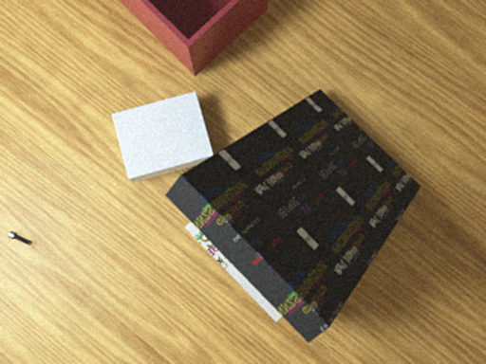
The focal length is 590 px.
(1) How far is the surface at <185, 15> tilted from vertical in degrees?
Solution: 90
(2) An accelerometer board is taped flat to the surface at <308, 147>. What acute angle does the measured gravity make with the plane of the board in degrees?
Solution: 42
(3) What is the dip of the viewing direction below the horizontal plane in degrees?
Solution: 82
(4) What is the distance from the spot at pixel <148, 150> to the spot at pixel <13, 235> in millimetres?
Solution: 162
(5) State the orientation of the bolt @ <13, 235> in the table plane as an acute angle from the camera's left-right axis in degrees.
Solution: 24
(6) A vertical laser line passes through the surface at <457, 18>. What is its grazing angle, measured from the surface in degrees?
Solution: 90
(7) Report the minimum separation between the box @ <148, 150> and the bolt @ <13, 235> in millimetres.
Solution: 117
